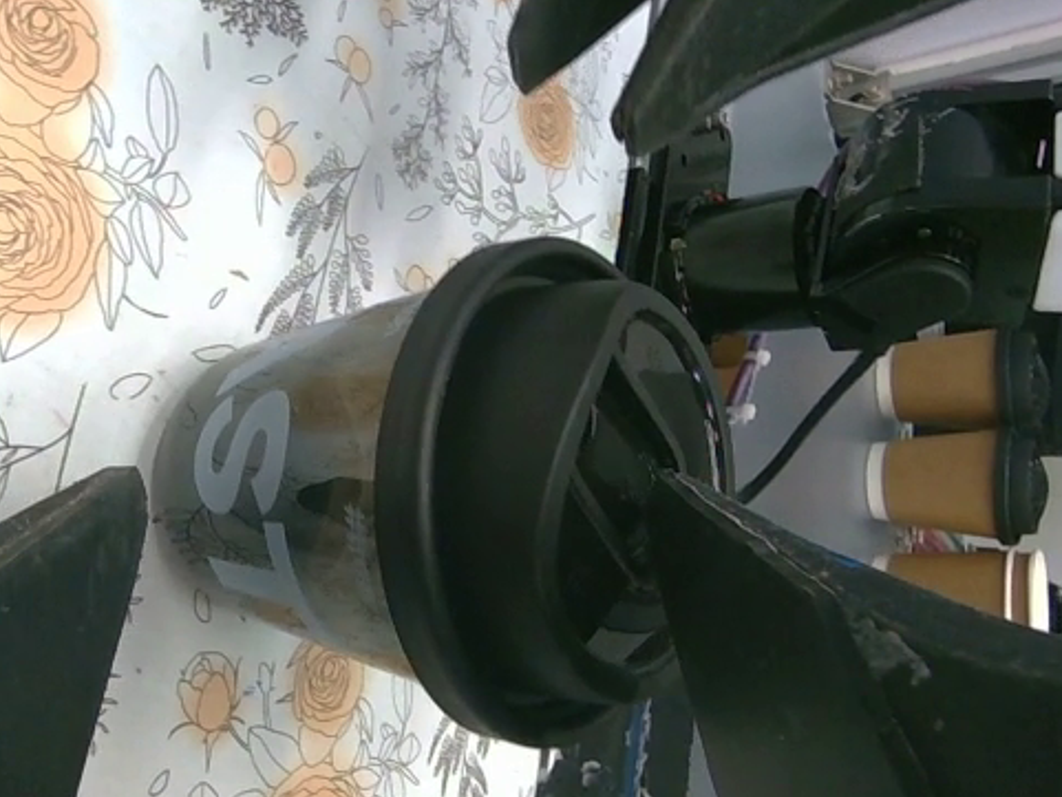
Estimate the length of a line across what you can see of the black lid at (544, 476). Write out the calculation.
Physical size ≈ 7.6 cm
Edge pixels: (459, 720), (616, 272)
Size in pixels = √((616 − 459)² + (720 − 272)²) = 475 px
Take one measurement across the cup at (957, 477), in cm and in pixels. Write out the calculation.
Physical size ≈ 7.4 cm
Edge pixels: (957, 433), (957, 533)
Size in pixels = 533 − 433 = 100 px
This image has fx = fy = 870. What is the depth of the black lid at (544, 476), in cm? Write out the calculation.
Depth = focal length × physical size ÷ size in pixels = 870 × 7.6 ÷ 475 = 13.9 cm
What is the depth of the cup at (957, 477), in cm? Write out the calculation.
Depth = focal length × physical size ÷ size in pixels = 870 × 7.4 ÷ 100 = 64.4 cm
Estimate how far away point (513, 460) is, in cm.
12.5
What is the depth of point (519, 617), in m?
0.124
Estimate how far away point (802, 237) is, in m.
0.357
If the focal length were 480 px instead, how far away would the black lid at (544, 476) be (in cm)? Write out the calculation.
Depth = focal length × physical size ÷ size in pixels = 480 × 7.6 ÷ 475 = 7.7 cm
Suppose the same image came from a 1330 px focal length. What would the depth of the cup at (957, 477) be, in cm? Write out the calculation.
Depth = focal length × physical size ÷ size in pixels = 1330 × 7.4 ÷ 100 = 98.4 cm
